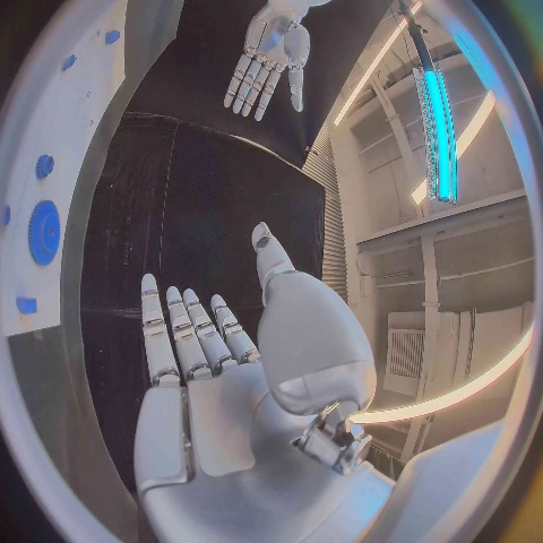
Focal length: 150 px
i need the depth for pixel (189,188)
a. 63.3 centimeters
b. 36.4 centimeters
a.
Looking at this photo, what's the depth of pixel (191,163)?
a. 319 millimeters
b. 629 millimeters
b.
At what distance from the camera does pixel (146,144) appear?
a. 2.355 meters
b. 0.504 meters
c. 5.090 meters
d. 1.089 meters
b.
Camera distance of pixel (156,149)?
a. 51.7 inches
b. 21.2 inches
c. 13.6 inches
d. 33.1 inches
b.
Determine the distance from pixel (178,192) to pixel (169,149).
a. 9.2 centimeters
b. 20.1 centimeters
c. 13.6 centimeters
b.
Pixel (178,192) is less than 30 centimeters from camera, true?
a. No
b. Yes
a.
